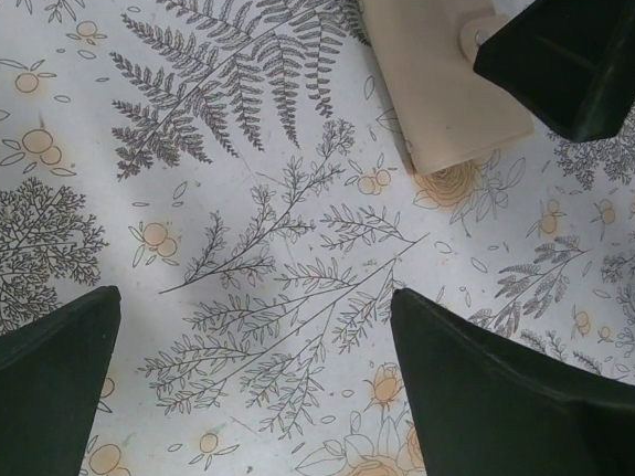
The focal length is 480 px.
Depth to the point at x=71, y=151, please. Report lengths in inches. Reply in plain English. In this image, the depth of the point at x=71, y=151 is roughly 7.2 in.
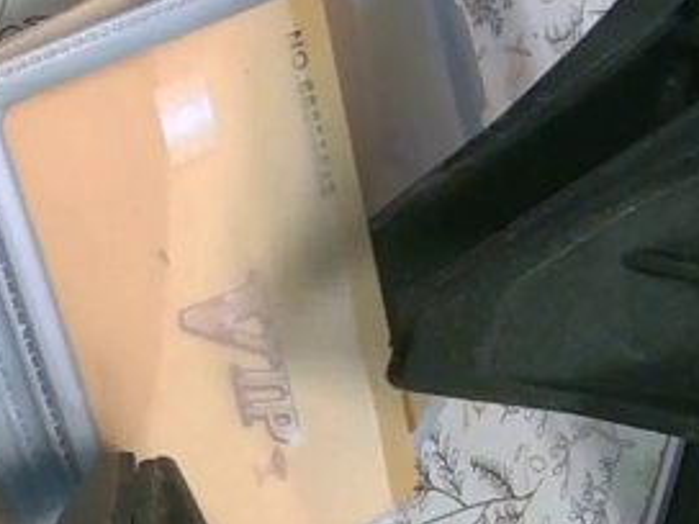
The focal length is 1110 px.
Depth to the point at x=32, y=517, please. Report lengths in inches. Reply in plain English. In this image, the depth of the point at x=32, y=517 is roughly 5.4 in.
